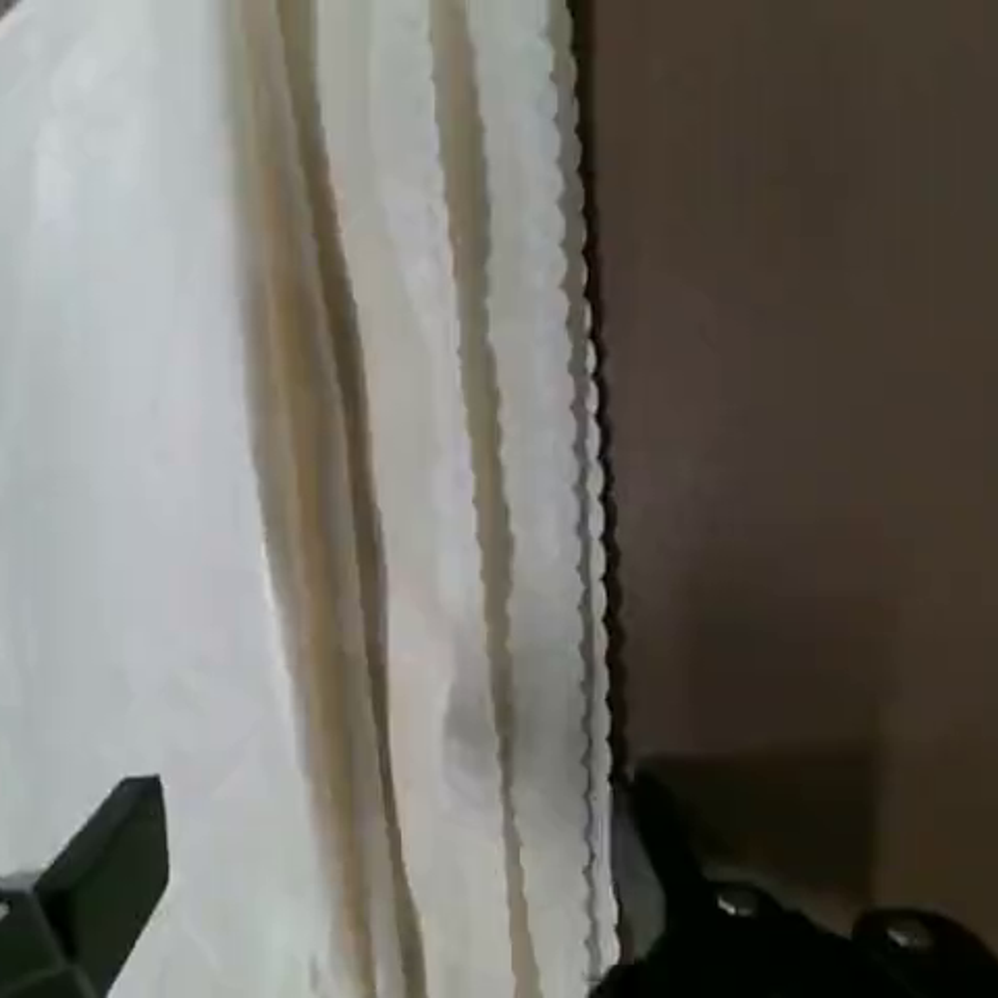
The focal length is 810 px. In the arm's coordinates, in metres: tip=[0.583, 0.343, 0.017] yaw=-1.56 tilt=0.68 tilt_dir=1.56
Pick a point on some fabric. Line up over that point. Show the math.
Fabric: pixel (200, 285)
Where the gripper would land: (438, 761)
Gap right in the picture ≈ -0.068 m
Gap up in the picture ≈ 0.103 m
Picture right, in the arm's axes = (cos(yaw), sin(yaw)) = (cos(-1.56), sin(-1.56)) = (0.011, -1.000)
Picture up, in the arm's axes = (-sin(yaw), cos(yaw)) = (1.000, 0.011)
Move = gap right · picture right + gap up · picture up = -0.068 · (0.011, -1.000) + 0.103 · (1.000, 0.011) = (0.102, 0.069) m
New position = tip + move = (0.583, 0.343) + (0.102, 0.069) = (0.685, 0.412) m
Length of the move = √(0.102² + 0.069²) = 0.123 m
Already lined up (within 0.02 m)? 0.123 ≥ 0.02, so no
